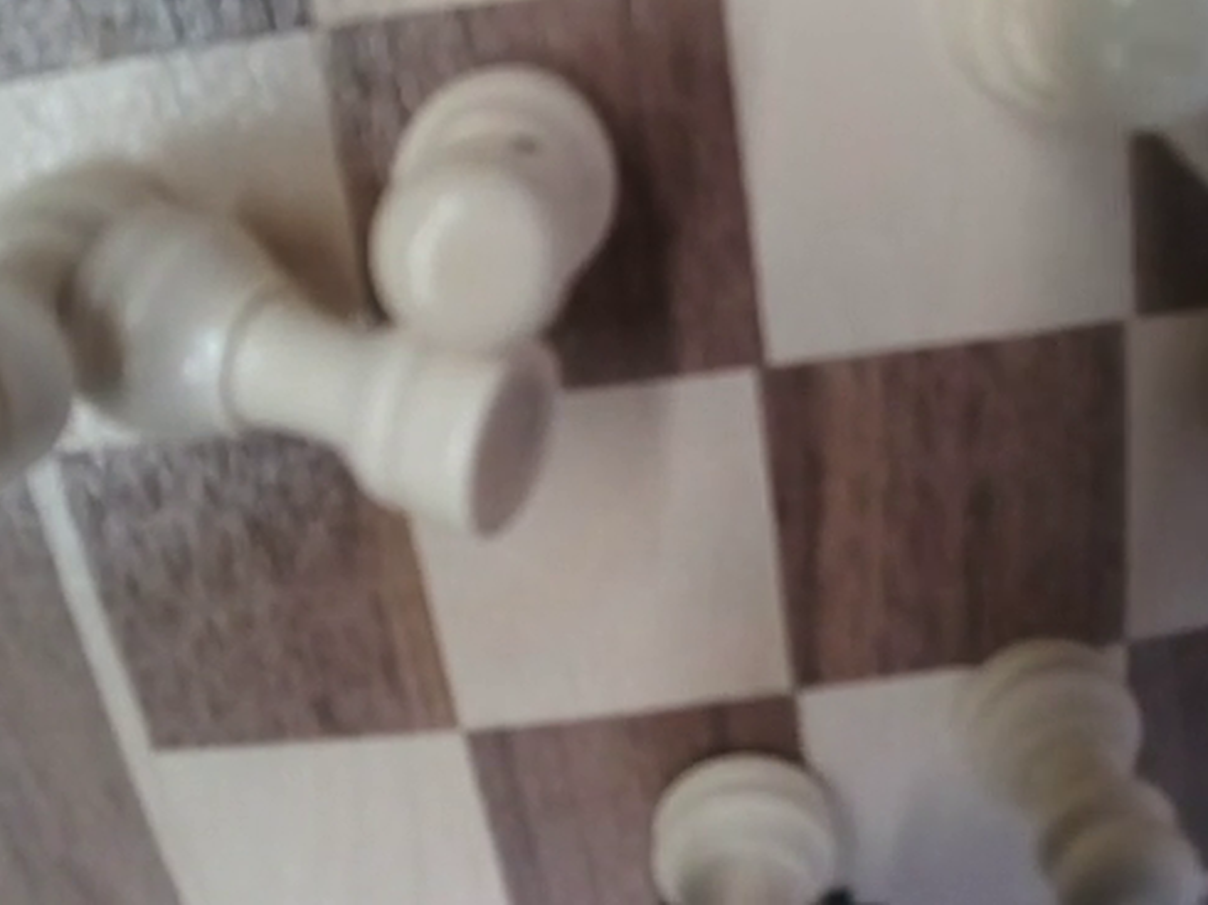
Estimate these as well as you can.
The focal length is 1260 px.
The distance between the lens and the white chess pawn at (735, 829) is 102 millimetres.
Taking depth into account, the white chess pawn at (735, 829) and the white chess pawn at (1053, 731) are 28 millimetres apart.
